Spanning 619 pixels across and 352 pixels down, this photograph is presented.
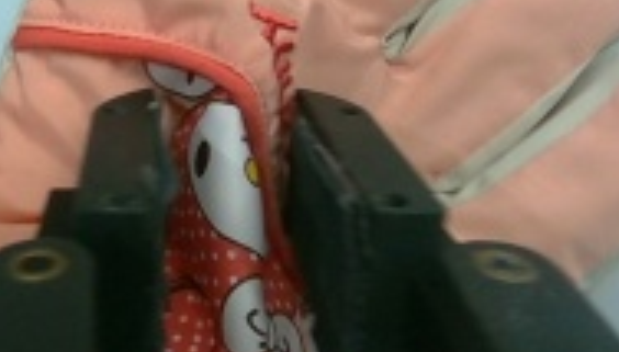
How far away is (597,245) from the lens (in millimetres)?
140

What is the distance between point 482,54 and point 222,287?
0.237 feet

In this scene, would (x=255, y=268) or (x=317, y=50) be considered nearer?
(x=255, y=268)

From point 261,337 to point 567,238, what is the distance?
2.52 inches

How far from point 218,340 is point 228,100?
1.37 inches

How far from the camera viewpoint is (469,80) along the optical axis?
14.0 cm

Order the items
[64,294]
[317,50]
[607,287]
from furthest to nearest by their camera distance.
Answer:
1. [607,287]
2. [317,50]
3. [64,294]

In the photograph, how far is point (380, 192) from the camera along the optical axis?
0.083 metres

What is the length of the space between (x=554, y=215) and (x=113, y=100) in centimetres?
7.9

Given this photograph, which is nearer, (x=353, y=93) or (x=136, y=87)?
(x=136, y=87)

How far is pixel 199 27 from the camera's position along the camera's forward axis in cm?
11.3

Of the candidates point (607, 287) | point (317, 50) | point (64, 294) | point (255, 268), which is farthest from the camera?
point (607, 287)

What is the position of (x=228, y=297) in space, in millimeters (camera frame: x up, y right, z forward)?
(-16, -11, 96)

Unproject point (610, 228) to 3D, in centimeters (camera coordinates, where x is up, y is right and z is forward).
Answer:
(-0.9, 5.2, 14.1)

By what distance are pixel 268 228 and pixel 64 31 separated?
0.045 m

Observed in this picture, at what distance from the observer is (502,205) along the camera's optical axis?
135mm

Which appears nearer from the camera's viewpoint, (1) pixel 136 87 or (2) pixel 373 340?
(2) pixel 373 340

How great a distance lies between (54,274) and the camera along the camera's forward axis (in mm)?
66

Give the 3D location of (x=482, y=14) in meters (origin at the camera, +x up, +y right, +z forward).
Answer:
(0.031, 0.032, 0.142)

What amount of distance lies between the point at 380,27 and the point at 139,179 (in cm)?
7.5

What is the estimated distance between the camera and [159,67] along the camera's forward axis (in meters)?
0.110

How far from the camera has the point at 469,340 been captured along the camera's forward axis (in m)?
0.068

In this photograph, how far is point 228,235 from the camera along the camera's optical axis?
9.8cm
